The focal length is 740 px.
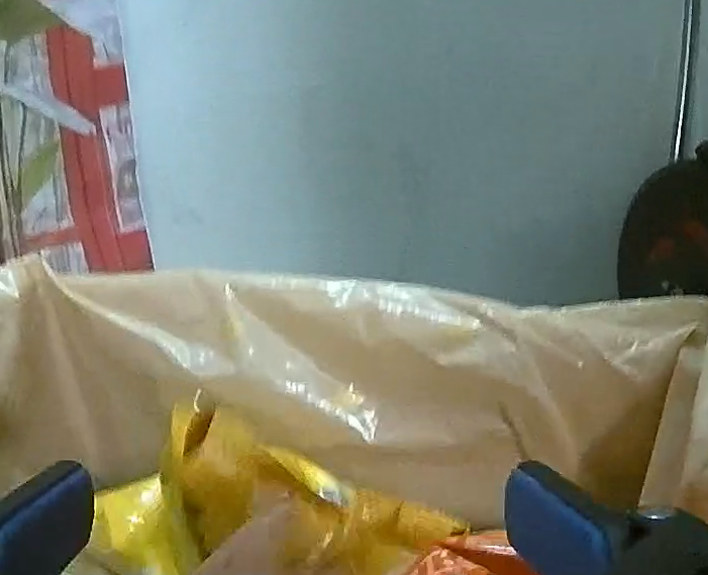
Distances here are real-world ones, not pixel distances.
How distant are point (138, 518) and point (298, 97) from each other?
3.193 feet

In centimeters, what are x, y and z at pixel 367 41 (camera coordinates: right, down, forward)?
(2.5, -39.5, 117.3)

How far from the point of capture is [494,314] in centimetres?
25.6

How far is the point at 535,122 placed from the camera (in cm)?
133.6

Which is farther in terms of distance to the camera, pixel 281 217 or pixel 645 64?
pixel 645 64

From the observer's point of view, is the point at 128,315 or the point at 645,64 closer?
the point at 128,315

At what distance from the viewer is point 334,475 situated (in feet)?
0.90

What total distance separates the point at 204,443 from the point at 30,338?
0.325 feet

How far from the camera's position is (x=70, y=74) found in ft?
2.36

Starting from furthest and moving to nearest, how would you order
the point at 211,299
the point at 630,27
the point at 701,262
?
the point at 630,27, the point at 701,262, the point at 211,299

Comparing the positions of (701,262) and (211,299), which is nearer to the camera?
(211,299)

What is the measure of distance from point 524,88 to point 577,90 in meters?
0.12

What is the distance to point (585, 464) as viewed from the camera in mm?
249

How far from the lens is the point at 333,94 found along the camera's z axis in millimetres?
1178

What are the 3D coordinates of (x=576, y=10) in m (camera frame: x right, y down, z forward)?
(0.422, -0.514, 1.302)

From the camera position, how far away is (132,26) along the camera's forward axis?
100.9 centimetres

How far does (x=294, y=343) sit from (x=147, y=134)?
2.864ft

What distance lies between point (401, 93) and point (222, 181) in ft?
1.09

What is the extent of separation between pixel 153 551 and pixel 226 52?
952 mm

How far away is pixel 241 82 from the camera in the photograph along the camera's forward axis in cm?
110.9

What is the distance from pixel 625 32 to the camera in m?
1.35

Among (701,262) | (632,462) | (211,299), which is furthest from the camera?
(701,262)

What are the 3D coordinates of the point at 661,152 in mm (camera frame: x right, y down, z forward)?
(644, -279, 1466)
